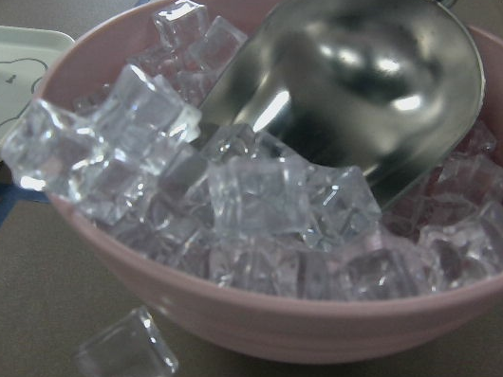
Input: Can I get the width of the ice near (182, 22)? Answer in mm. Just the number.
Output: 27
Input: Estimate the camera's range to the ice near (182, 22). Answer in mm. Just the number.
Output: 218
